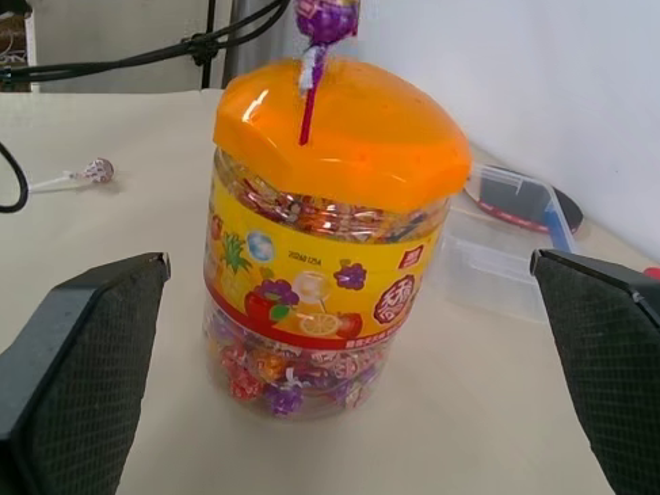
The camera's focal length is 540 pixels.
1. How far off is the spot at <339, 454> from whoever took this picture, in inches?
14 inches
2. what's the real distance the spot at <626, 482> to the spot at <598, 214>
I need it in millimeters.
762 millimeters
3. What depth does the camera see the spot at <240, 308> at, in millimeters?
316 millimeters
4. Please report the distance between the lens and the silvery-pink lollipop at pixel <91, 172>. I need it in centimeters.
53 centimeters
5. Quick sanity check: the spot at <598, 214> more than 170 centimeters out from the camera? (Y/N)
N
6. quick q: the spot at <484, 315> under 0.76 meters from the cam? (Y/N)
Y
